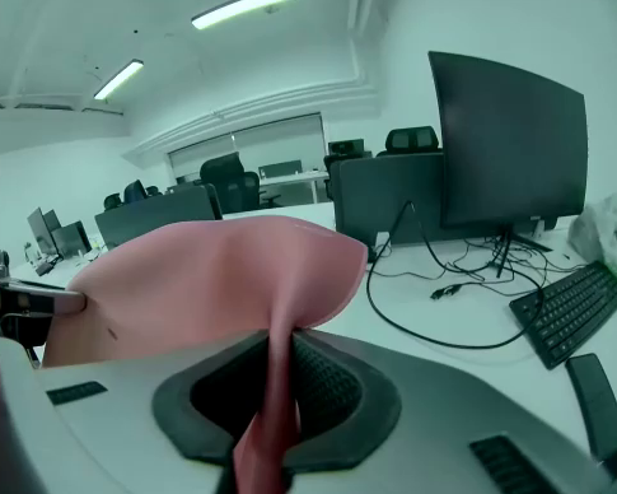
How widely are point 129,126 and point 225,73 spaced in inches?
111.24

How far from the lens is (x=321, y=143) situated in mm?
3141

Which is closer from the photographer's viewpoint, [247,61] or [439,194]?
[439,194]

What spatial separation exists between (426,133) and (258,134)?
118.65 inches

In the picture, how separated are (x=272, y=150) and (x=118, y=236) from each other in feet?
10.340

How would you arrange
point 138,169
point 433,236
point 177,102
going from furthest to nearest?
point 138,169
point 177,102
point 433,236

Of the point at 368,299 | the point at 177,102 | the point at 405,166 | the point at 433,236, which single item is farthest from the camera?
the point at 177,102

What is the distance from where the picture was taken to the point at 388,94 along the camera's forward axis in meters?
2.292

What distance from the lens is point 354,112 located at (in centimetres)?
274.5

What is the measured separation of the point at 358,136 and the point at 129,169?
490.9 cm

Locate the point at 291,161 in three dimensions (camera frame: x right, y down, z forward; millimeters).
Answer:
(-263, -1466, 3085)

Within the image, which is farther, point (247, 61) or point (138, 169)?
point (138, 169)

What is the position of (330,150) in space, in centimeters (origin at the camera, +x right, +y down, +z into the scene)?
(33.6, -138.3, 260.0)

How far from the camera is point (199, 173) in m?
3.588

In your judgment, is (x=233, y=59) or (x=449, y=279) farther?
(x=233, y=59)

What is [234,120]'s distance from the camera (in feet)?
9.542

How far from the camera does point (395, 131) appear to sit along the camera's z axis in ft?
3.787

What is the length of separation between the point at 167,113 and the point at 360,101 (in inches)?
147.62

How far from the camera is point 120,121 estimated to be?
2.643m

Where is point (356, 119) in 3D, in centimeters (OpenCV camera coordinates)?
(84.6, -209.0, 279.0)

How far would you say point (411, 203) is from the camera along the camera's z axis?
39.5cm

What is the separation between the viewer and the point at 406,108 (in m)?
2.068

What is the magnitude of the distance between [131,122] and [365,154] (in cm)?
516.9
